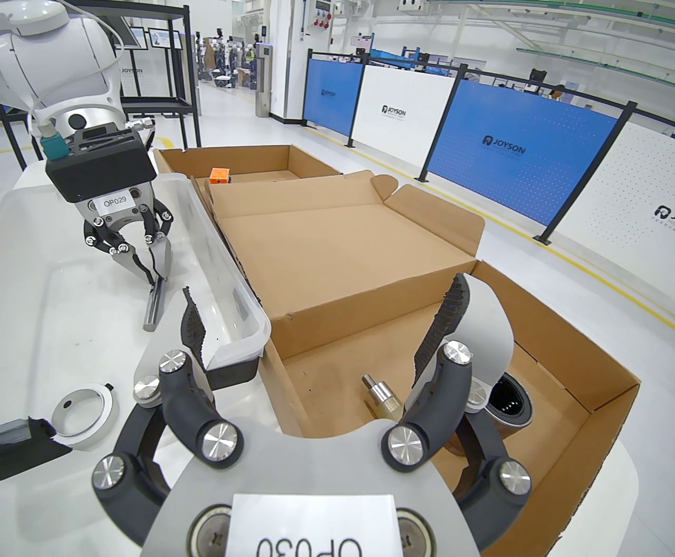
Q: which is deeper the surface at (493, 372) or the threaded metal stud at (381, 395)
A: the threaded metal stud at (381, 395)
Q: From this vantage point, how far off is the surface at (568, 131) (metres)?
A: 1.778 metres
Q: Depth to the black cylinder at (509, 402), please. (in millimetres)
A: 197 millimetres
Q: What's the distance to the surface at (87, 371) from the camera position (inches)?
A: 8.9 inches
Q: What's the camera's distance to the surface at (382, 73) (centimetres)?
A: 289.9 centimetres
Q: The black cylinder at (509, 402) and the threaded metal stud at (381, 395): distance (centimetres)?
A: 10.3 centimetres
